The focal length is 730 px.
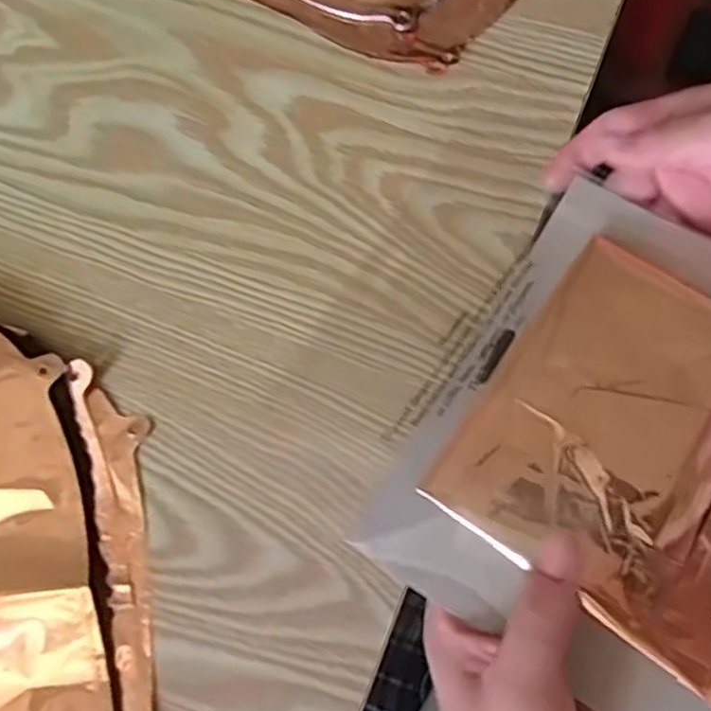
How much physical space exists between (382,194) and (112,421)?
0.543 feet

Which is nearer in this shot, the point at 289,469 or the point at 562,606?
the point at 562,606

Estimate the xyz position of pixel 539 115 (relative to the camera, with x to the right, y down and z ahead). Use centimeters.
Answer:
(9.4, -12.3, 35.2)

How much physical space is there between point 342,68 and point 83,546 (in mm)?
259

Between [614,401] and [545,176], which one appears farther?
[545,176]

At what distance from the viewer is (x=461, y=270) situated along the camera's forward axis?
346 mm

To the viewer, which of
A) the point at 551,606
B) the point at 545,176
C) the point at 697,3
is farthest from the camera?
the point at 697,3

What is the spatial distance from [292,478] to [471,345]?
10.2cm

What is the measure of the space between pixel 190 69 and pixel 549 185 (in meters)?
0.20

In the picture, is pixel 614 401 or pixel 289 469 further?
pixel 289 469

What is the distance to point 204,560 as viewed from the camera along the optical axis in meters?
0.35

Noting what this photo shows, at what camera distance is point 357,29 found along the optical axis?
1.242ft

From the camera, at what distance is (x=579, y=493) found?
11.27 inches

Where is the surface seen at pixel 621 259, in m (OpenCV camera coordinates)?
(0.119, -0.043, 0.308)

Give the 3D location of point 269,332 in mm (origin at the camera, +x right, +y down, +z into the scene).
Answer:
(-39, -13, 360)

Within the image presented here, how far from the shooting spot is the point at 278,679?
1.097ft

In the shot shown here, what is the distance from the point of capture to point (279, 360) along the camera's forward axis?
1.172ft

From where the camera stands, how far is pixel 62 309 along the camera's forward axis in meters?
0.38

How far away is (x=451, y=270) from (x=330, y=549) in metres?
0.14

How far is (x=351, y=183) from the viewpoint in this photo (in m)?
0.36

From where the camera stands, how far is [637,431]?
290 mm

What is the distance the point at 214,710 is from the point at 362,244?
211 millimetres

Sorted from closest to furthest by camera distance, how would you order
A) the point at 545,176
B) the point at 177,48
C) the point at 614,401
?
the point at 614,401
the point at 545,176
the point at 177,48
